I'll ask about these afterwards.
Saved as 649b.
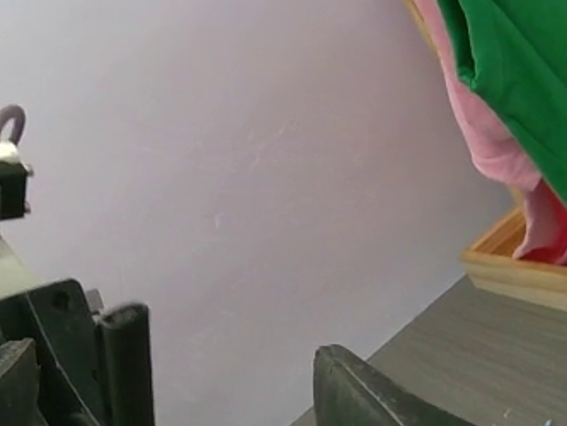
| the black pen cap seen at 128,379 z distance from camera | 163 millimetres |
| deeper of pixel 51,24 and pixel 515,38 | Pixel 51,24 |
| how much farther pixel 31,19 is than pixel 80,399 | 532 millimetres |
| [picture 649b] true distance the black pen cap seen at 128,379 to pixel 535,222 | 617 millimetres |
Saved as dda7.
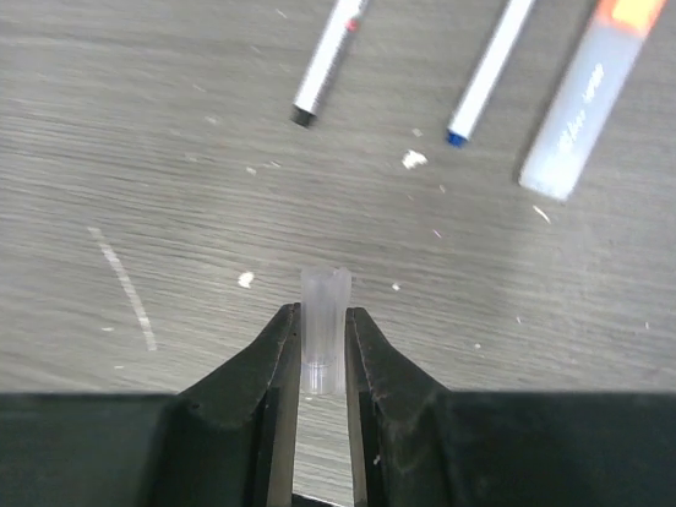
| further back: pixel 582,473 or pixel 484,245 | Pixel 484,245 |
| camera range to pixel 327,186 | 243 millimetres |
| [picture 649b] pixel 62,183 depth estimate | 783 millimetres |
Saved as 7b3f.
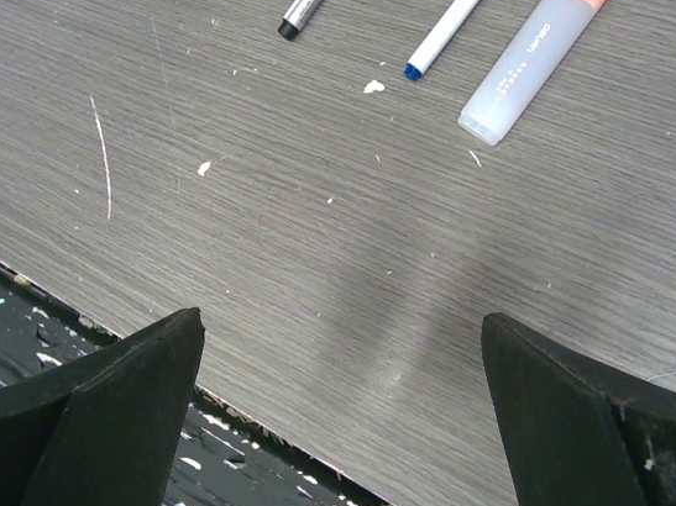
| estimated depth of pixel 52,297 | 315 millimetres |
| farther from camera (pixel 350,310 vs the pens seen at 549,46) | Pixel 350,310 |
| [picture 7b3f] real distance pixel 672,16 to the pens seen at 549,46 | 56 millimetres |
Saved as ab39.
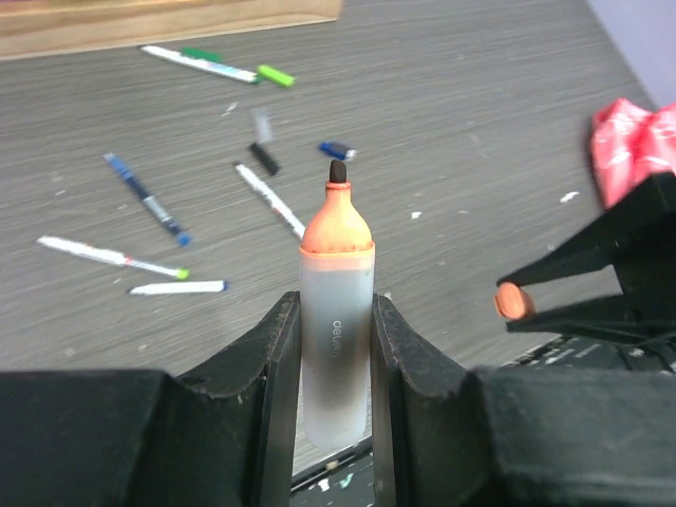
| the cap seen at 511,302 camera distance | 268 millimetres |
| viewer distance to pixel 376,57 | 543 millimetres |
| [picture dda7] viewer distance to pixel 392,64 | 230 millimetres |
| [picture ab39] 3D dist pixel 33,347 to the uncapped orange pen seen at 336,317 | 331 millimetres |
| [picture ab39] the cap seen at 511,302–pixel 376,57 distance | 405 millimetres |
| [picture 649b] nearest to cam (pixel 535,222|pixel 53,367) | Pixel 53,367 |
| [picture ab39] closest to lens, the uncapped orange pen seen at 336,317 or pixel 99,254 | The uncapped orange pen seen at 336,317 |
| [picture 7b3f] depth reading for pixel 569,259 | 222 millimetres |
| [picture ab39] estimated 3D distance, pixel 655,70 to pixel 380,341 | 856 millimetres |
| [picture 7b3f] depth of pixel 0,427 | 65 millimetres |
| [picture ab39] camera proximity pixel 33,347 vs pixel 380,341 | Pixel 380,341 |
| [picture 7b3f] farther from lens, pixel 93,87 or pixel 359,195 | Pixel 93,87 |
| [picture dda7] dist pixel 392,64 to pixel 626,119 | 108 millimetres |
